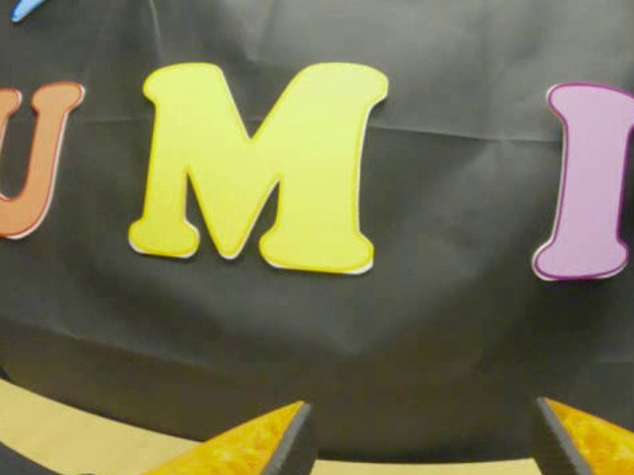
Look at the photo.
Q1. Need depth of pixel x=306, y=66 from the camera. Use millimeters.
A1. About 586 millimeters from the camera.

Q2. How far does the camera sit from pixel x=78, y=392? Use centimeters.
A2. Roughly 71.3 centimeters from the viewpoint.

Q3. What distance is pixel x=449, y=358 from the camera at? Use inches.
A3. 24.0 inches from the camera.

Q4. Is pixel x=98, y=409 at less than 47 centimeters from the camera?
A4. No.

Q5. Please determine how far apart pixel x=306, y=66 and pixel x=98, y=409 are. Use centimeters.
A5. approx 78.8 centimeters

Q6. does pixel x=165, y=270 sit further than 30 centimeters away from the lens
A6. Yes.

